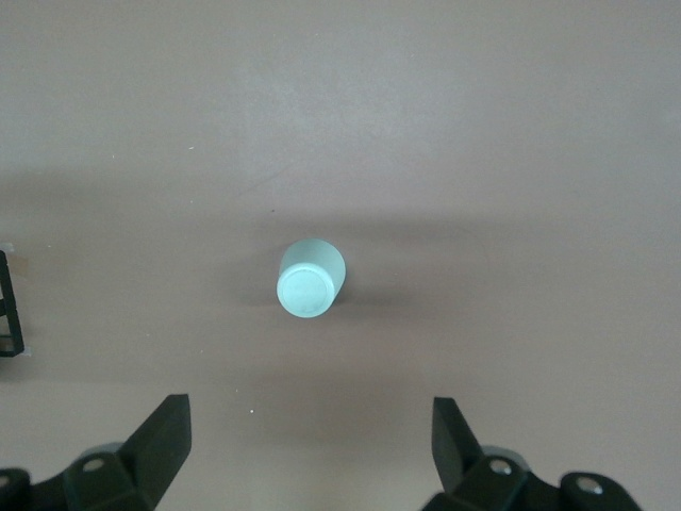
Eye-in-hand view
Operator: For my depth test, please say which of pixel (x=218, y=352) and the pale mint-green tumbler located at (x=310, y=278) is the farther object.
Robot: Pixel (x=218, y=352).
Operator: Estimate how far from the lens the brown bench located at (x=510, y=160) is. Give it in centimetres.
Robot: Depth: 44.8 cm.
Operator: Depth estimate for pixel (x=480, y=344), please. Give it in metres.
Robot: Roughly 0.497 m.
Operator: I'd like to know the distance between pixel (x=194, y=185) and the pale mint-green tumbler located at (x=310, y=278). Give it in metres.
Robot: It's about 0.180 m.
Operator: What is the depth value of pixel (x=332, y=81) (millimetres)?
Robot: 433 mm.
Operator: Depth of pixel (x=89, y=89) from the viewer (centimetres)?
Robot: Depth: 43.9 cm.
